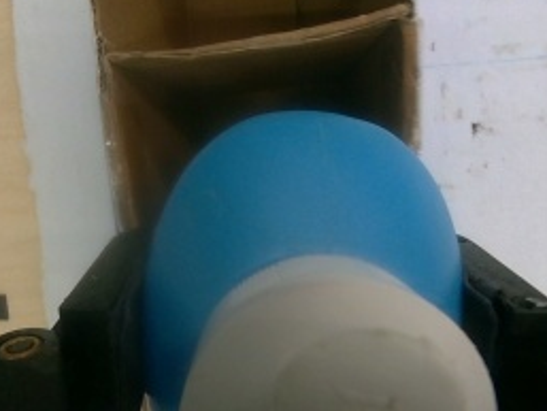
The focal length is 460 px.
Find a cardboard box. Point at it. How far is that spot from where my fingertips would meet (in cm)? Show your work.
Where the fingertips would meet: pixel (280, 256), depth: about 11.4 cm
Cardboard box: pixel (233, 45), depth: about 14.4 cm
Forward = object depth - fingertip depth = 14.4 - 11.4 = 3.0 cm
Right of the fingertips: about -1.2 cm
Down from the fingertips: about -6.4 cm
Straight-line distance = sqrt(forward^2 + right^2 + down^2) = sqrt(3.0^2 + (-1.2)^2 + (-6.4)^2) = 7.2 cm
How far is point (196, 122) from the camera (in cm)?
28.5
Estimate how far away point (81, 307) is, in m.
0.07
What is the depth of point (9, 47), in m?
0.33
